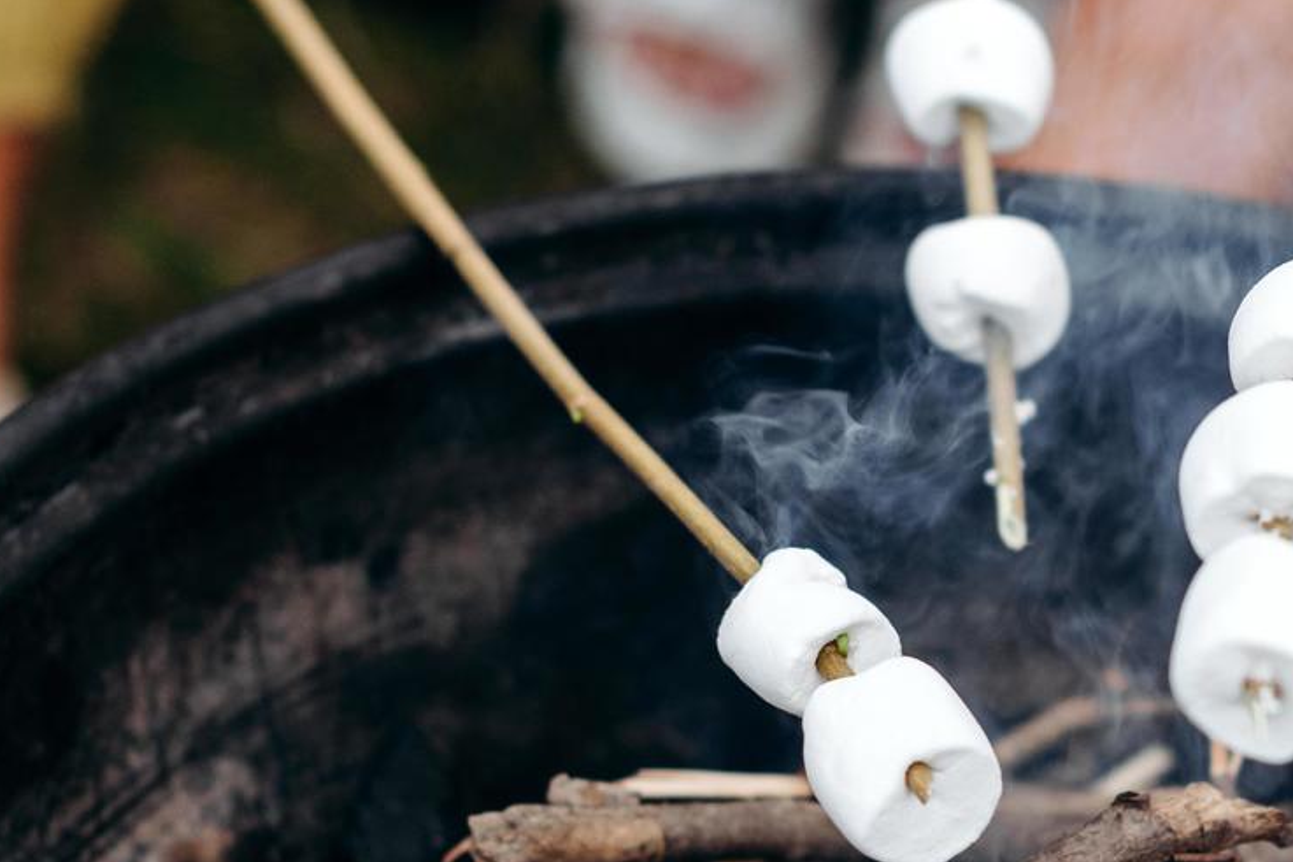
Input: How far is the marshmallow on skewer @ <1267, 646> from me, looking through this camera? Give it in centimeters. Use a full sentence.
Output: The estimated depth of the marshmallow on skewer @ <1267, 646> from the camera is 54.4 cm.
